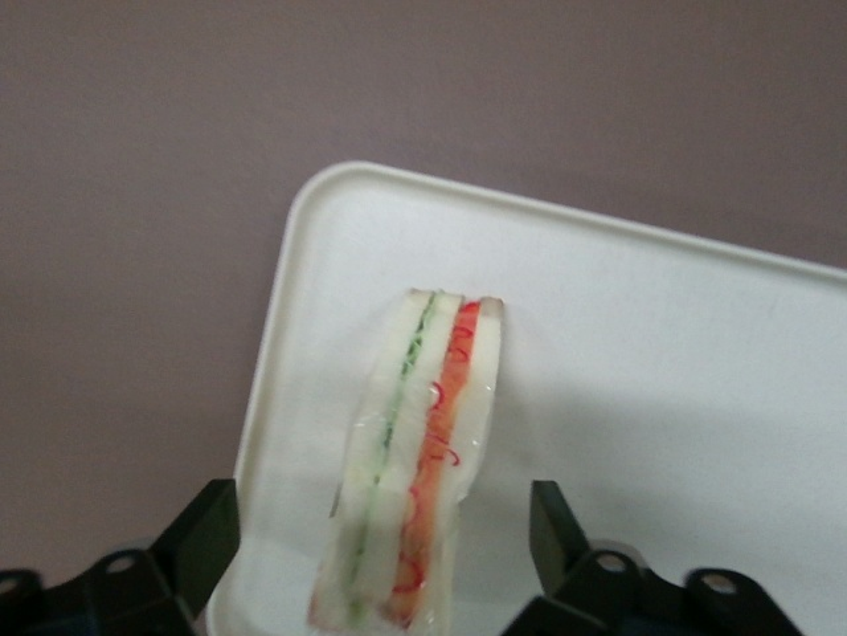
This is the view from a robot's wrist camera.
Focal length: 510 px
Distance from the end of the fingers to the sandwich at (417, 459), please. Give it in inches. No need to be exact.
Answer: 1 in
